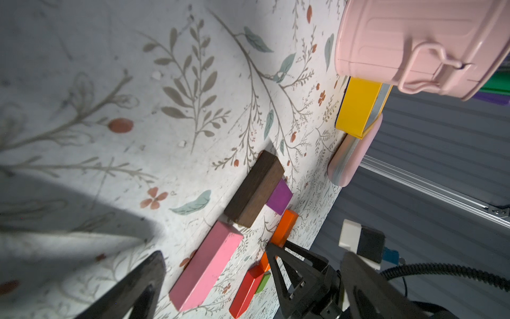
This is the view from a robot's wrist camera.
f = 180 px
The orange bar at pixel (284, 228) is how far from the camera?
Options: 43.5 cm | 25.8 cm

25.8 cm

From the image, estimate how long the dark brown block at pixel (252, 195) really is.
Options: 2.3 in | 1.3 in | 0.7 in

2.3 in

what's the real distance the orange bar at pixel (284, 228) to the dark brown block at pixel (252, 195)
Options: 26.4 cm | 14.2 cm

14.2 cm

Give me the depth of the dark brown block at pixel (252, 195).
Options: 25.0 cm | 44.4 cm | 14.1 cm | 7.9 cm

14.1 cm

